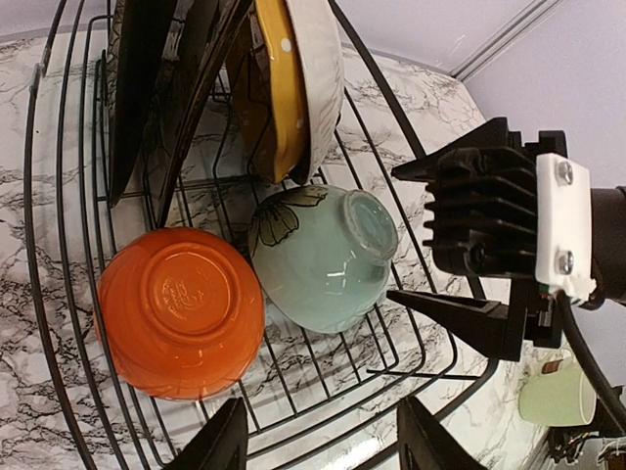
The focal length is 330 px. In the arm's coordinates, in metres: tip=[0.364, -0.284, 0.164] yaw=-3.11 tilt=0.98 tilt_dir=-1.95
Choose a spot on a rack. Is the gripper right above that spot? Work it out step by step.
Rack: at (59, 246)
Spot straight below the gripper: (216, 396)
Offset right in the image ≈ -0.133 m
Offset up in the image ≈ 0.090 m
Image right, in the arm's axes = (cos(yaw), sin(yaw)) = (cos(-3.11), sin(-3.11)) = (-1.000, -0.032)
Image up, in the arm's axes = (-sin(yaw), cos(yaw)) = (0.032, -1.000)
Move = offset right × image right + offset up × image up = -0.133 × (-1.000, -0.032) + 0.090 × (0.032, -1.000) = (0.136, -0.086) m
Goal = tip + move = (0.364, -0.284) + (0.136, -0.086) = (0.500, -0.370) m
Distance to move = √(0.136² + (-0.086)²) = 0.161 m
Lined up (within 0.02 m)? 0.161 ≥ 0.02, so no
